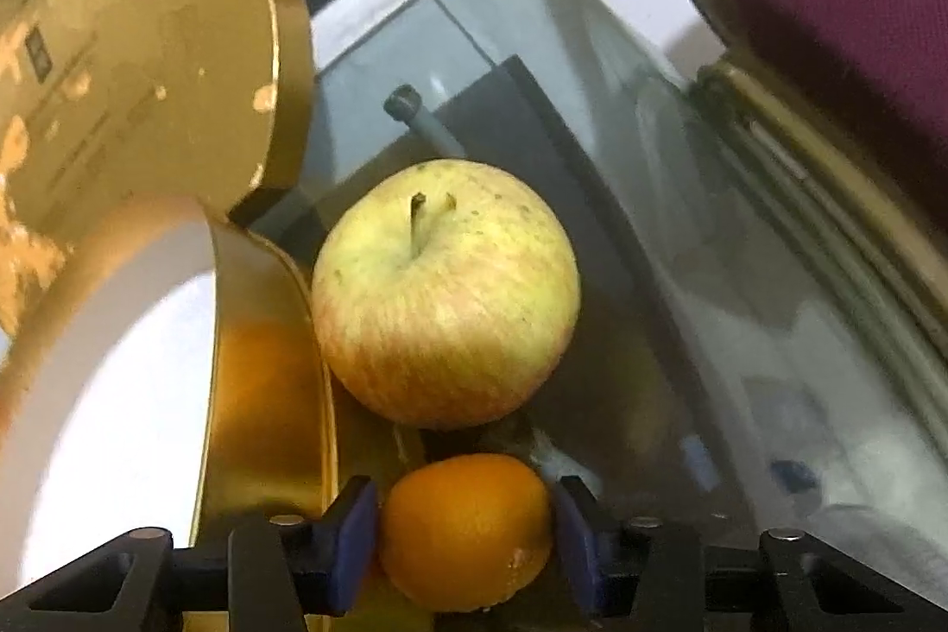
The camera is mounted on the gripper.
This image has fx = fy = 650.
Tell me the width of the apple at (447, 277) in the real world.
The apple at (447, 277) measures 7.2 cm across.
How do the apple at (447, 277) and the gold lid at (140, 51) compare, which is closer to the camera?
Between the apple at (447, 277) and the gold lid at (140, 51), the one that comes first in depth is the apple.
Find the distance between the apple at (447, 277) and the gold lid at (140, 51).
The vector from the apple at (447, 277) to the gold lid at (140, 51) has a length of 31.1 cm.
